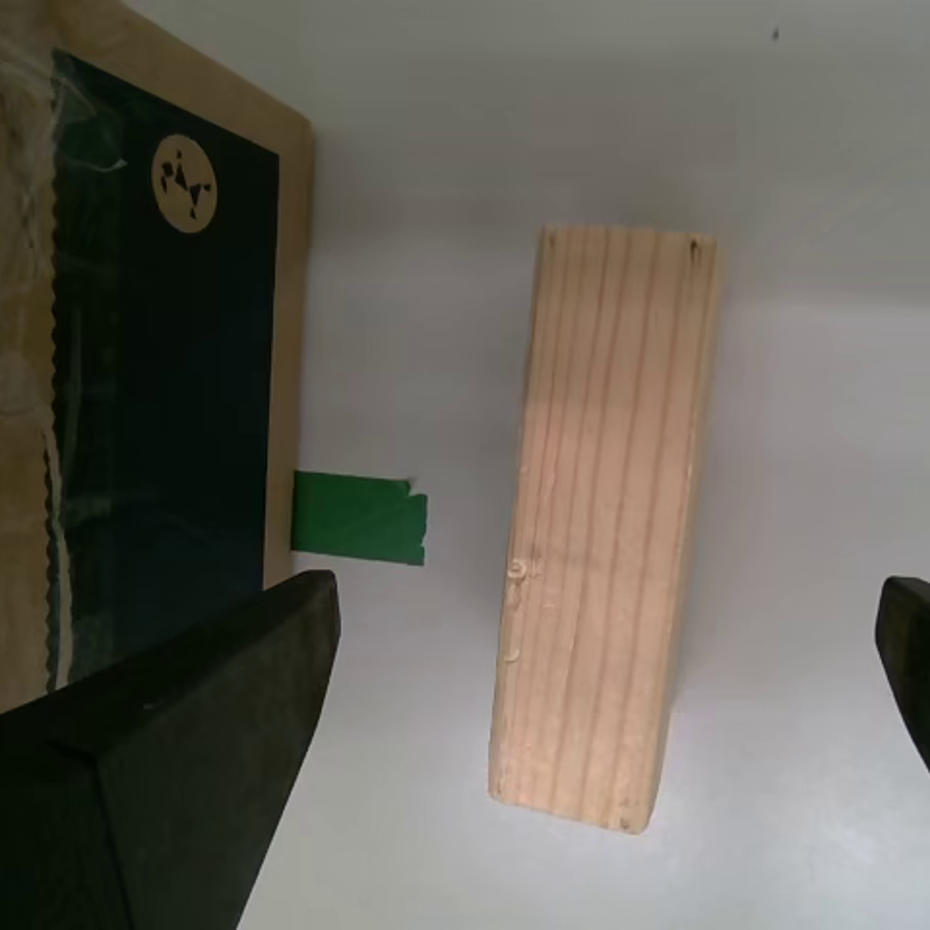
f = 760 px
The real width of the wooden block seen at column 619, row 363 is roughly 3.7 cm.
